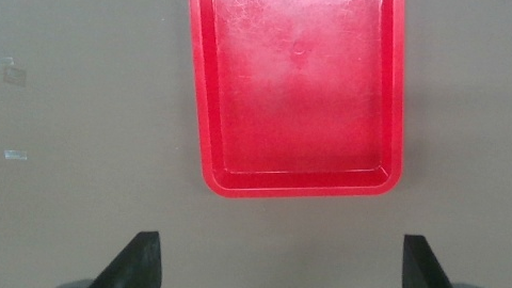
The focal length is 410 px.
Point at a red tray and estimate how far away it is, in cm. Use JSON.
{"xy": [297, 14], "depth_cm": 53.7}
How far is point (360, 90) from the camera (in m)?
0.553
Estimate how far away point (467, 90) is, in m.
0.553
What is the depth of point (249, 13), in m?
0.538
